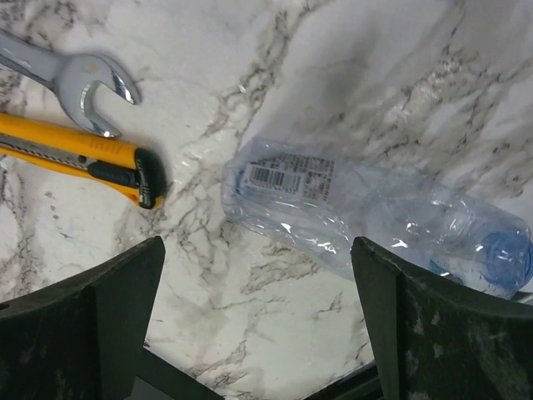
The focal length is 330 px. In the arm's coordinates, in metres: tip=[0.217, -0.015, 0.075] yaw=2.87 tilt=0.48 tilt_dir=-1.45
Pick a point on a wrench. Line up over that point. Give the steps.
Wrench: pixel (75, 75)
Where the gripper would land: (278, 194)
Gap right in the image ≈ -0.118 m
Gap up in the image ≈ 0.072 m
Image right, in the arm's axes = (cos(yaw), sin(yaw)) = (cos(2.87), sin(2.87)) = (-0.963, 0.268)
Image up, in the arm's axes = (-sin(yaw), cos(yaw)) = (-0.268, -0.963)
Move = gap right · image right + gap up · image up = -0.118 · (-0.963, 0.268) + 0.072 · (-0.268, -0.963) = (0.094, -0.101) m
Goal = tip + move = (0.217, -0.015) + (0.094, -0.101) = (0.311, -0.116) m
Distance to move = √(0.094² + (-0.101)²) = 0.138 m
Lined up before the move (within 0.02 m)? 0.138 ≥ 0.02, so no
